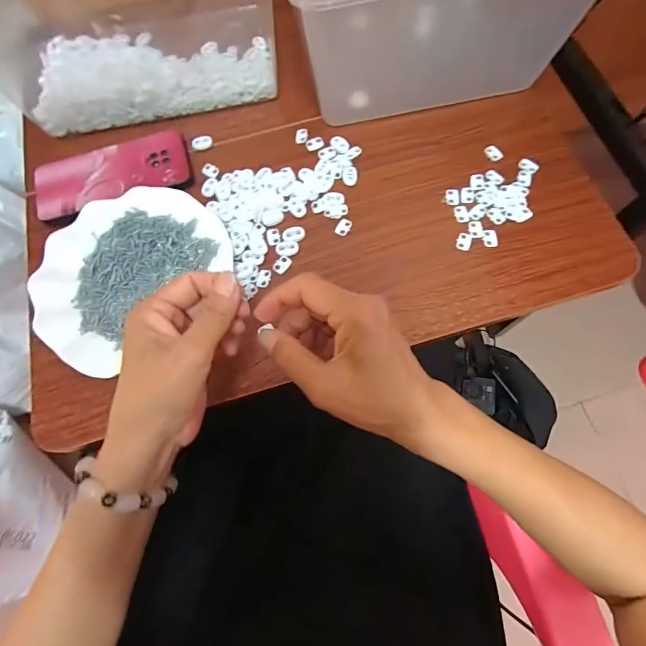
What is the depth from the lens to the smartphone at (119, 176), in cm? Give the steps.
Opposite edges: (34, 196), (188, 153)
Actual size across the view ≈ 17.3 cm
Size in the image = sqrt((188 - 34)^2 + (196 - 153)^2) = 160 px
Focal length ≈ 380 px
Depth = focal length * actual size / size in the image = 380 * 17.3 / 160 = 41.1 cm
